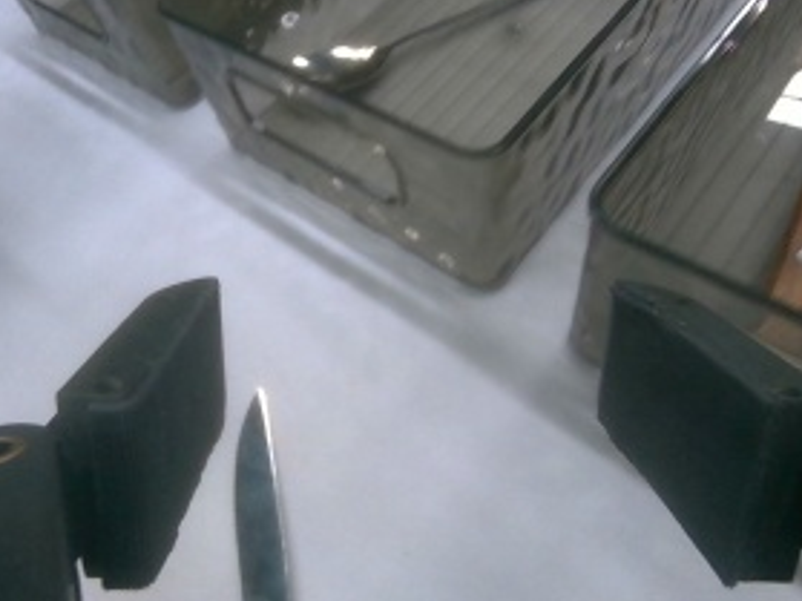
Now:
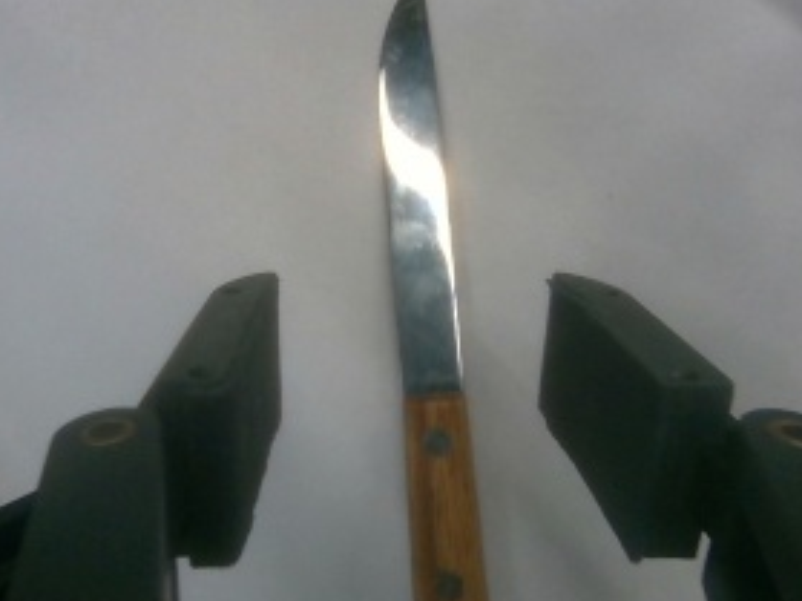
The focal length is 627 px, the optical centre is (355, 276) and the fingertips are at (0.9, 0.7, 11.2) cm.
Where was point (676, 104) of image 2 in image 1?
[447, 471]
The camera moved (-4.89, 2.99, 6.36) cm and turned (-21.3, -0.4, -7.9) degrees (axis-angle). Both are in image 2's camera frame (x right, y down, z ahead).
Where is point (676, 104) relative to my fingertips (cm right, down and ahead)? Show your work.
In image 1: (447, 471)
Lens distortion: small
Corrected for the turn = (447, 471) rotated by (21.3, 0.4, 7.9) degrees = (436, 243)
Parallax in x = 436 - 676 = -240 px
Pixels from centre = 436 - 355 = 81 px
Depth = (focal length · move right - pixels from centre · move ahead) / parallax = (627 · (-4.89) - 81 · 6.36) / (-240) = (-3066.03 - 515.16) / (-240) = -3581.19 / (-240) = 14.9 cm
Right of the camera = (x - centre x) · depth / focal length = (676 - 355) · 14.9 / 627 = 7.6 cm
Down from the camera = (y - centre y) · depth / focal length = (104 - 276) · 14.9 / 627 = -4.1 cm
From the fingertips = (right, down, depth) - fingertips = (7.6, -4.1, 14.9) - (0.9, 0.7, 11.2) = (6.7, -4.8, 3.7) cm
Would closing now pinch that exact spot? no
